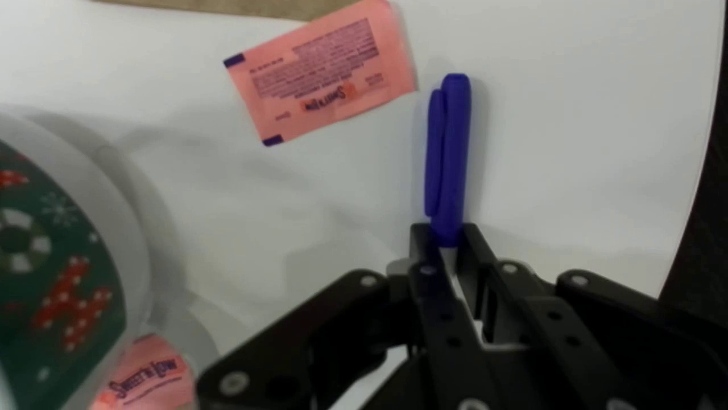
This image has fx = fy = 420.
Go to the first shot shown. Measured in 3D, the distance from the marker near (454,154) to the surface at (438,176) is 10 millimetres.
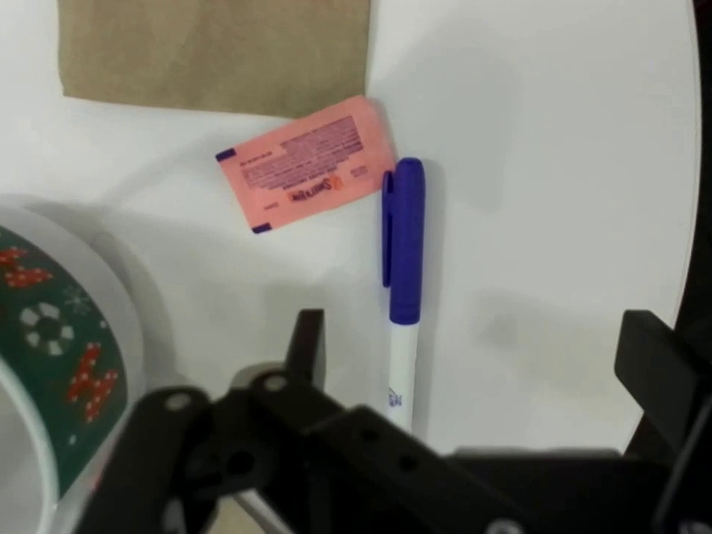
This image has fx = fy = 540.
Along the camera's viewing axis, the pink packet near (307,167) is 204 millimetres out.
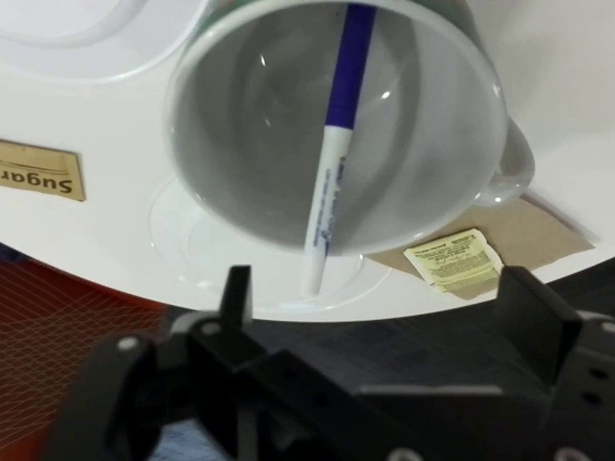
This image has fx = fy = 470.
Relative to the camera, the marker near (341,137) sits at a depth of 189 millimetres.
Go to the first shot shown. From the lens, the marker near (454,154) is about 146 millimetres away.
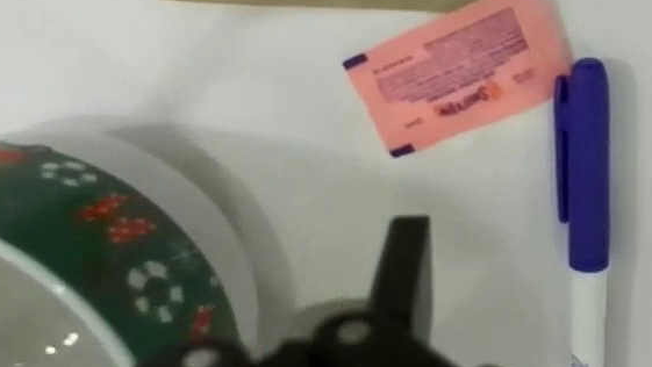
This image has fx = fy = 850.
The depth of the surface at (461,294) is 274 millimetres.
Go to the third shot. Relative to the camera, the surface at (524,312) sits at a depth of 146 millimetres.
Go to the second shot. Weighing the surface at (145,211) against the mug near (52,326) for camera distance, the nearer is the mug near (52,326).
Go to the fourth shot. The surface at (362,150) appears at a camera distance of 266 millimetres.
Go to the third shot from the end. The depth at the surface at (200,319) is 228 millimetres.
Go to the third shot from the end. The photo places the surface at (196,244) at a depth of 218 millimetres.
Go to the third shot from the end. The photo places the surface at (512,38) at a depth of 189 millimetres.
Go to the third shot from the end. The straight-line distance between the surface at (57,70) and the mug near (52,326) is 100 millimetres.
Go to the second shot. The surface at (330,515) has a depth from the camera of 100 millimetres.
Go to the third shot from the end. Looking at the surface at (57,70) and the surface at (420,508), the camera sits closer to the surface at (420,508).
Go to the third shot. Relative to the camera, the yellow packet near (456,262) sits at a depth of 349 millimetres.
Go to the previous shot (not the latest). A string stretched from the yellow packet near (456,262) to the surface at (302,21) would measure 211 millimetres.
